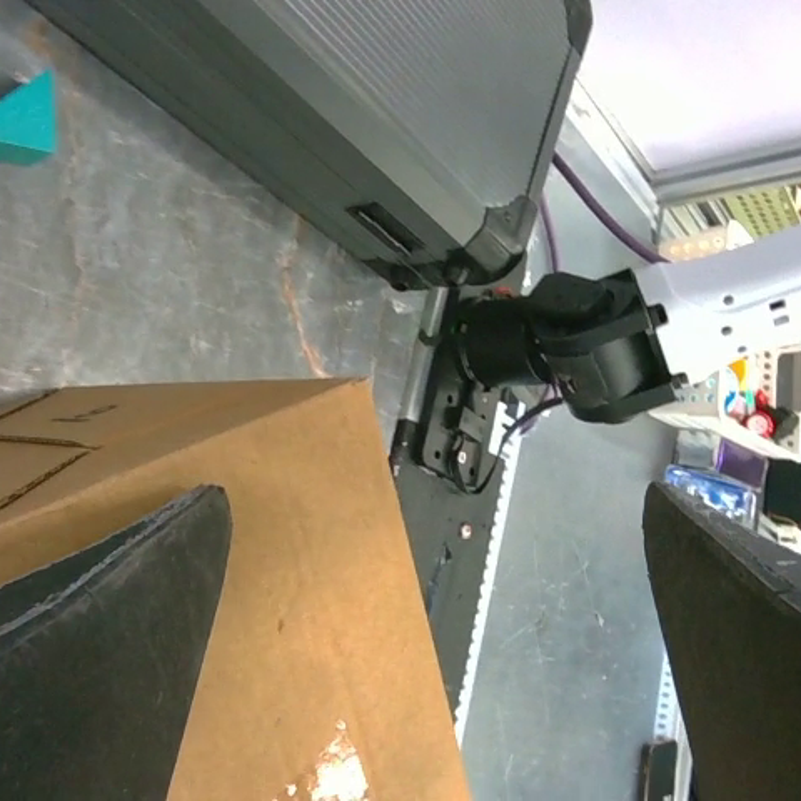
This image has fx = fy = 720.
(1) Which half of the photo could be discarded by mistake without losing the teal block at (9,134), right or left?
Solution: right
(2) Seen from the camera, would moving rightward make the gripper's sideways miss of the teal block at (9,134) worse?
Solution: yes
